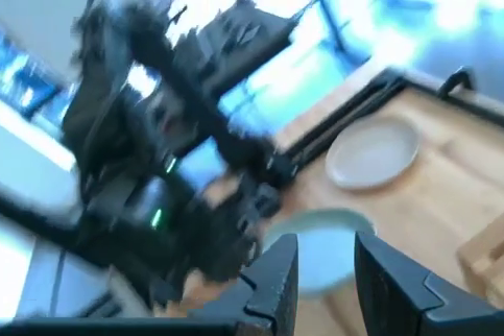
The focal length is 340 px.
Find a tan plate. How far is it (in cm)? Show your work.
Position in the image: (372, 154)
Opposite edges: (331, 178), (412, 127)
Span in the image = √((412 - 331)² + (178 - 127)²) = 96 px
Actual span ≈ 18.9 cm
Distance from the camera = focal length × actual span / span in the image = 340 × 18.9 / 96 = 66.9 cm
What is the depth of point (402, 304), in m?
0.067
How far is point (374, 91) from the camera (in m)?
0.785
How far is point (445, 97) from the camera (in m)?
0.663
